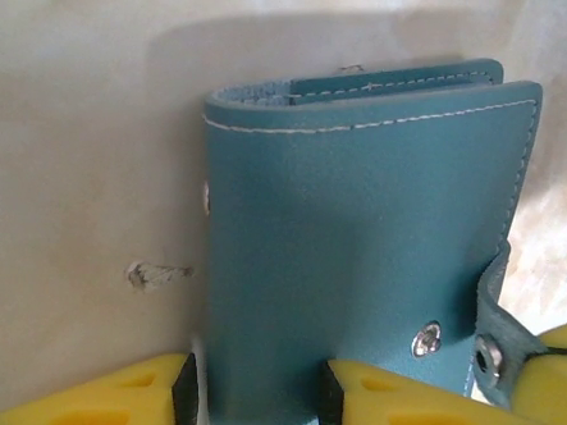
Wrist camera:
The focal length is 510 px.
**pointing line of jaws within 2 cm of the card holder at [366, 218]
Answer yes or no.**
no

